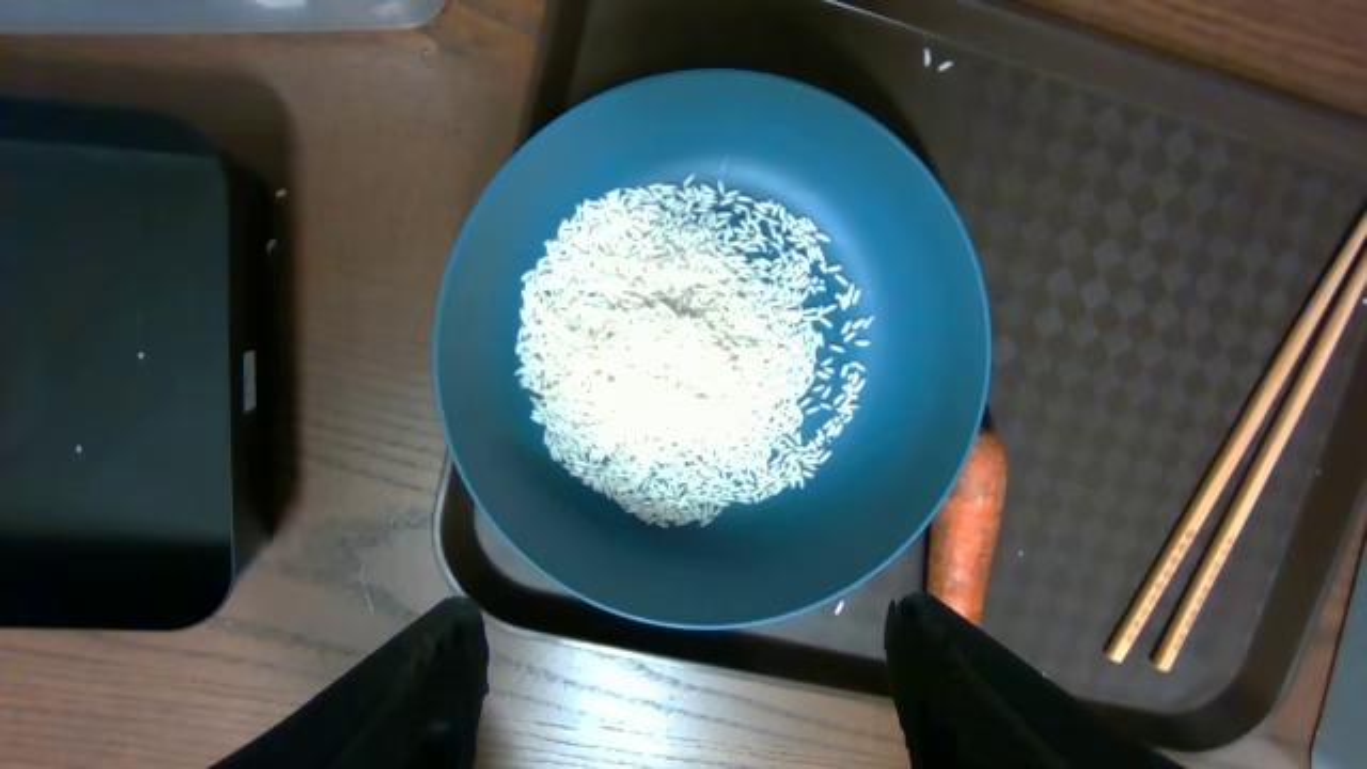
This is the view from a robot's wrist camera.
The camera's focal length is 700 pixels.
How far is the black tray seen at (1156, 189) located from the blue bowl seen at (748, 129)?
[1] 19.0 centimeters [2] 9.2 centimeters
1
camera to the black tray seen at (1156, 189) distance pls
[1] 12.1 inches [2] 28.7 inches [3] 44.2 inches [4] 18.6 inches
1
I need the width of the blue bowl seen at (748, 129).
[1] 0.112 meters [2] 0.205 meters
2
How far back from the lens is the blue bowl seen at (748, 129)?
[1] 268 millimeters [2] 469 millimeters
1
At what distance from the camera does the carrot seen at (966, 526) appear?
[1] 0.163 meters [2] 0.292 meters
2
